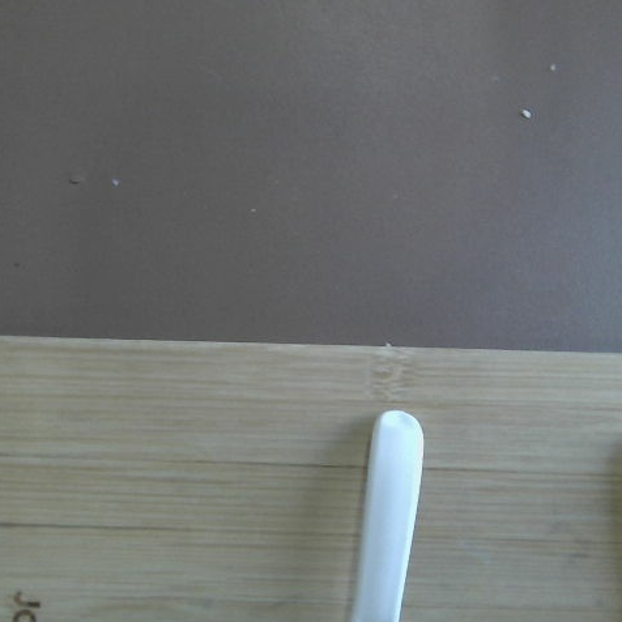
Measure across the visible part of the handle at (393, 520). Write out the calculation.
Physical size ≈ 1.6 cm
Opposite edges: (364, 517), (413, 522)
Size in the image = √((413 - 364)² + (522 - 517)²) = 49 px
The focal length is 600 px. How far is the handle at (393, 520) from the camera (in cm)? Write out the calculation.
Depth = focal length × physical size / size in the image = 600 × 1.6 / 49 = 19.6 cm
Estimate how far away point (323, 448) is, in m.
0.209
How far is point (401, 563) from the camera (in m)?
0.192
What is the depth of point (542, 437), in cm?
21.1
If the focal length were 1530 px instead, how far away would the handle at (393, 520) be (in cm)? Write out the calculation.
Depth = focal length × physical size / size in the image = 1530 × 1.6 / 49 = 50.0 cm
